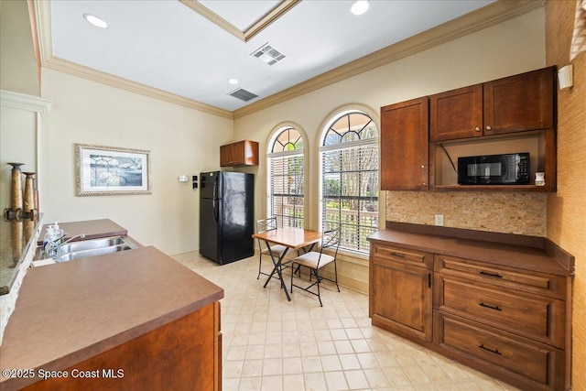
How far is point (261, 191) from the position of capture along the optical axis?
176 inches

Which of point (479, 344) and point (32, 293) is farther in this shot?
point (479, 344)

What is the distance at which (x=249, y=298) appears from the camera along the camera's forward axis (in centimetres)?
288

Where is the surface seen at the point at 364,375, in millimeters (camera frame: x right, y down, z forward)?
(546, 1370, 1723)

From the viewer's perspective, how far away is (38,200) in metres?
2.72

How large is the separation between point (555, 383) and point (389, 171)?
6.23 ft

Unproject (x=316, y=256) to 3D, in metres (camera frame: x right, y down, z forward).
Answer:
(0.31, 0.81, 3.00)

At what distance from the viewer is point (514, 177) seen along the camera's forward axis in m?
1.84

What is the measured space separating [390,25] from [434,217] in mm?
2069

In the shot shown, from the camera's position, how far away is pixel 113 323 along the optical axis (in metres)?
0.79

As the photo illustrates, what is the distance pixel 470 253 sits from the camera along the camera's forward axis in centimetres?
177

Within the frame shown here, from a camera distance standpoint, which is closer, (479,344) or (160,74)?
(479,344)

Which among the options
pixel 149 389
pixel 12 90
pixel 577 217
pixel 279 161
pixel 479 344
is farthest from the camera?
pixel 279 161

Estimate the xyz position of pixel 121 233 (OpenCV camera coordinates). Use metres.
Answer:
(-1.81, 0.40, 2.40)

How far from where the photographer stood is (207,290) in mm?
1048

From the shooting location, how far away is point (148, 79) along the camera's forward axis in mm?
3523

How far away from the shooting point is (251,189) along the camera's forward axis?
4516mm

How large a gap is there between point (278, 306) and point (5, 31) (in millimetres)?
3220

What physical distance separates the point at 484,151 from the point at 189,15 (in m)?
3.14

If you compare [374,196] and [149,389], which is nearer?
[149,389]

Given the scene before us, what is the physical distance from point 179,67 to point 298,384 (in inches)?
152

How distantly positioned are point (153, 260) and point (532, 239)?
118 inches

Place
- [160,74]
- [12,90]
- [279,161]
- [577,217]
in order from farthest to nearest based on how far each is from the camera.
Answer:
[279,161], [160,74], [12,90], [577,217]
